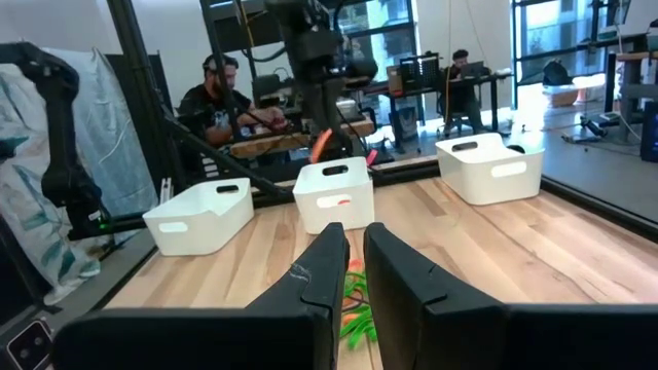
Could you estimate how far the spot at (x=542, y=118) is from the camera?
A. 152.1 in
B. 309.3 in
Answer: A
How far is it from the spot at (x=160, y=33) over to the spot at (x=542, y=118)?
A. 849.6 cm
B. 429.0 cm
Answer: B
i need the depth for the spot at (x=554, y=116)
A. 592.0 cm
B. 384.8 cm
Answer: B
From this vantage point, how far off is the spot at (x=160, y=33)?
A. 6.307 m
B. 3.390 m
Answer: B
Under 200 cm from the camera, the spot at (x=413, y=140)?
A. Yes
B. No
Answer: B
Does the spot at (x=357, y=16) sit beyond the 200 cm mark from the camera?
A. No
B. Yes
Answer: B
